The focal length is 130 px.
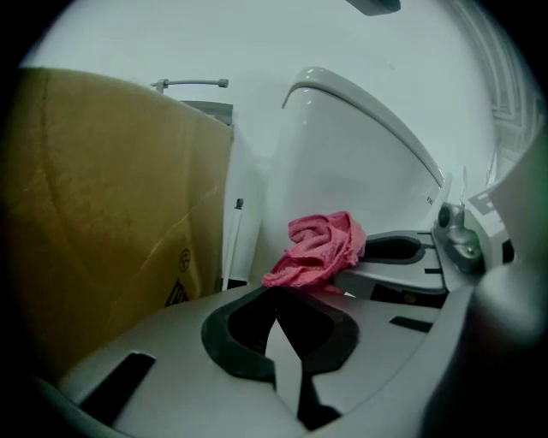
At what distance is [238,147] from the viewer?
292mm

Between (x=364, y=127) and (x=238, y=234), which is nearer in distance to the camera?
(x=364, y=127)

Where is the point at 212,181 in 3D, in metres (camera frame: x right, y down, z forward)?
(-0.117, -0.068, 0.225)

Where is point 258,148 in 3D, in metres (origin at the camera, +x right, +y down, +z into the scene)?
(-0.042, -0.174, 0.298)

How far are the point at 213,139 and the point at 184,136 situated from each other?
3.33 inches

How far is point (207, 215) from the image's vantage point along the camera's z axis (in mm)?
238

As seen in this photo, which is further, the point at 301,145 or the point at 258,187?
the point at 258,187

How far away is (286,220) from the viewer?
0.166 metres

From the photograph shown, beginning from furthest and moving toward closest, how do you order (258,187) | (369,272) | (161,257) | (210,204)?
1. (258,187)
2. (210,204)
3. (161,257)
4. (369,272)

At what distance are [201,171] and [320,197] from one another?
0.547 feet

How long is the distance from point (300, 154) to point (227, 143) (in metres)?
0.198

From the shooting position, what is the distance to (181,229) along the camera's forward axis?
144 mm

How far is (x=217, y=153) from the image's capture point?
20.6cm

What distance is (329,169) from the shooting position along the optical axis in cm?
13.5

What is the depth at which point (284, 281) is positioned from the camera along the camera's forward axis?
102mm

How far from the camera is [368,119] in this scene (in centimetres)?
10.4

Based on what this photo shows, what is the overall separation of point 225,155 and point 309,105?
21.6 centimetres
